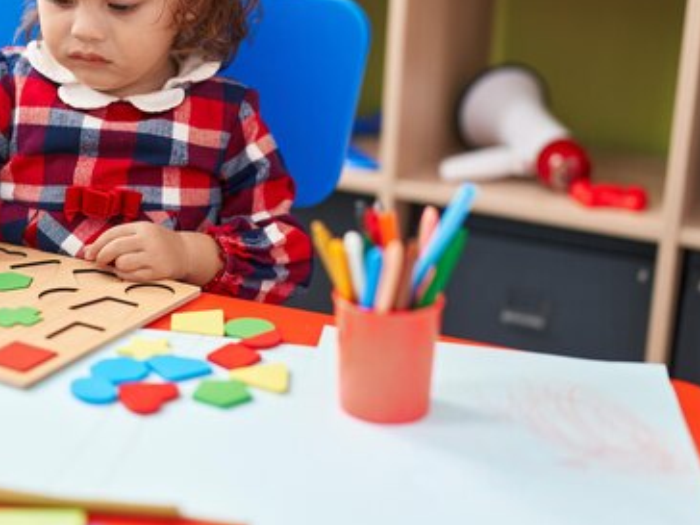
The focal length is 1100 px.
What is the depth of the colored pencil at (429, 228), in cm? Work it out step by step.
Edges: (434, 206), (421, 250)
Real size parallel to the image plane ≈ 2.6 cm
Size in pixels = √((434 - 421)² + (250 - 206)²) = 46 px
Distance from the camera = focal length · real size / size in pixels = 1100 · 2.6 / 46 = 62.2 cm
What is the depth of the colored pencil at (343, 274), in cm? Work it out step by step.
Edges: (333, 237), (350, 302)
Real size parallel to the image plane ≈ 3.5 cm
Size in pixels = √((350 - 333)² + (302 - 237)²) = 67 px
Distance from the camera = focal length · real size / size in pixels = 1100 · 3.5 / 67 = 57.5 cm
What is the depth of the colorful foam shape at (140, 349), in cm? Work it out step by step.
Edges: (116, 349), (169, 352)
Real size parallel to the image plane ≈ 3.2 cm
Size in pixels = √((169 - 116)² + (352 - 349)²) = 53 px
Distance from the camera = focal length · real size / size in pixels = 1100 · 3.2 / 53 = 66.4 cm
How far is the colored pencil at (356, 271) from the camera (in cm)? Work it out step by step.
Edges: (345, 233), (361, 304)
Real size parallel to the image plane ≈ 3.9 cm
Size in pixels = √((361 - 345)² + (304 - 233)²) = 73 px
Distance from the camera = focal length · real size / size in pixels = 1100 · 3.9 / 73 = 58.8 cm
